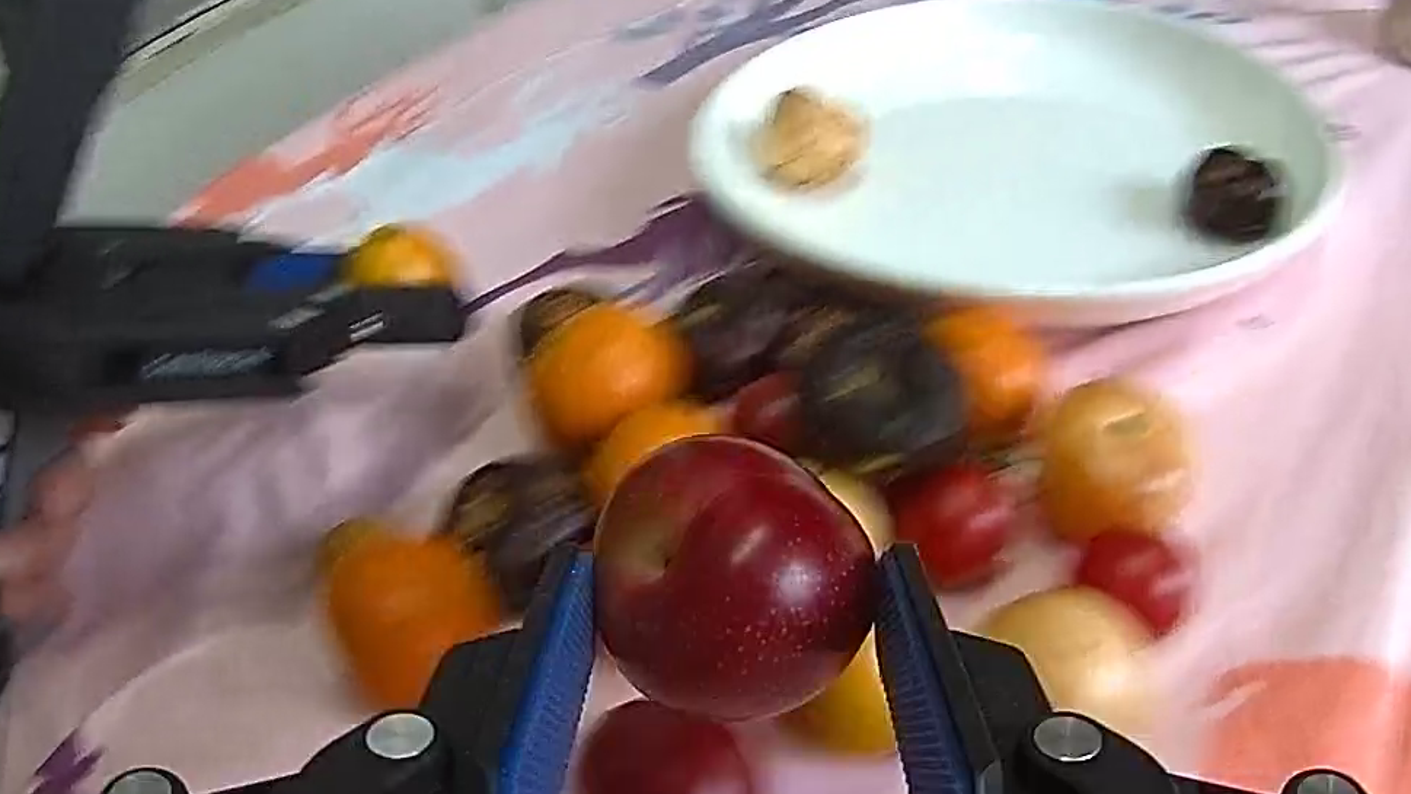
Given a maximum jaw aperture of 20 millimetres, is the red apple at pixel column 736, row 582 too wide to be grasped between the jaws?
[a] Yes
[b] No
a
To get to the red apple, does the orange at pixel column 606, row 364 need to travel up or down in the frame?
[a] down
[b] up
a
